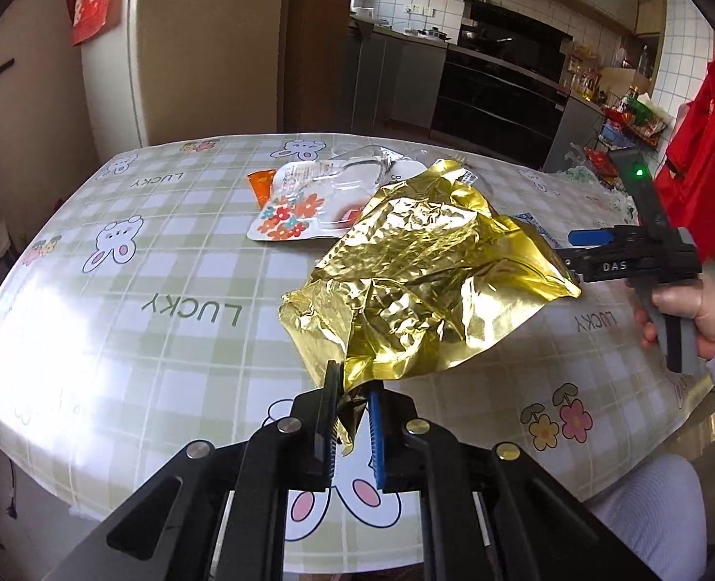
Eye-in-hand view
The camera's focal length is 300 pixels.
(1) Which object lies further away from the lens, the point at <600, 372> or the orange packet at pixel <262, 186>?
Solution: the orange packet at pixel <262, 186>
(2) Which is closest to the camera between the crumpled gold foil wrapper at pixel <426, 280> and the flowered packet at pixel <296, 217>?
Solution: the crumpled gold foil wrapper
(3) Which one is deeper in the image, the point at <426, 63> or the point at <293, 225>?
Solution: the point at <426, 63>
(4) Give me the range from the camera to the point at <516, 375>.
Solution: 20.7cm
